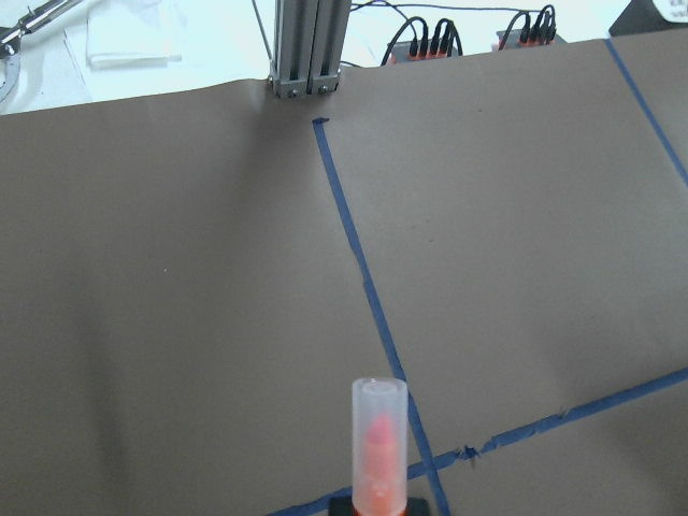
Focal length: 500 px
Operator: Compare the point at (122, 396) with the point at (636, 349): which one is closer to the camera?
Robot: point at (122, 396)
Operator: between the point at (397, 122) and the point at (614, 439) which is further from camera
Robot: point at (397, 122)
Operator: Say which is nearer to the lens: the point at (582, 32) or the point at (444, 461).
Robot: point at (444, 461)
